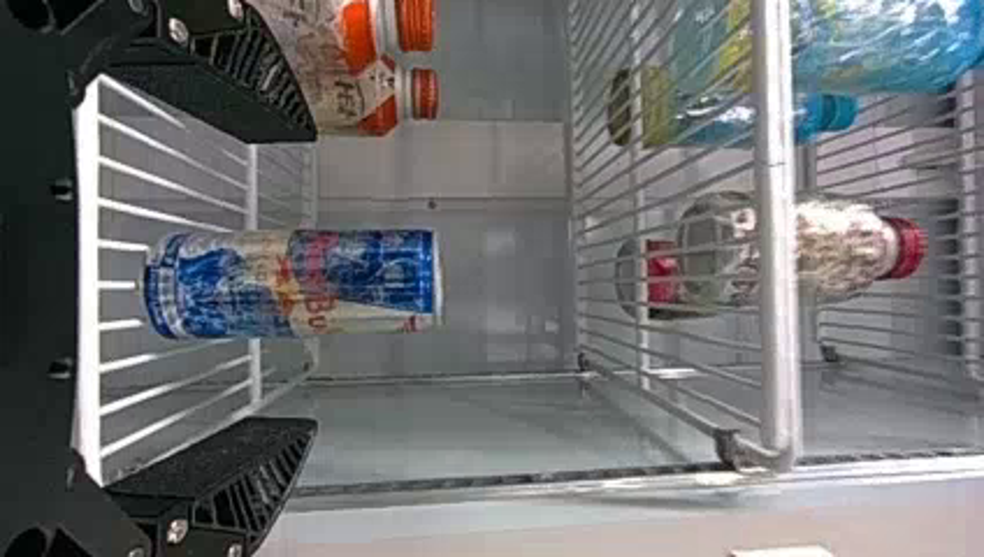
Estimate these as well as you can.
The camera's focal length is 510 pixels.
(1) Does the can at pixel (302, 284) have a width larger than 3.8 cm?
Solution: Yes.
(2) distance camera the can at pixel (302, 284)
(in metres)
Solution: 0.232 m.
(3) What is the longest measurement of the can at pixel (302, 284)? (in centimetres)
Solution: 13.2 cm.
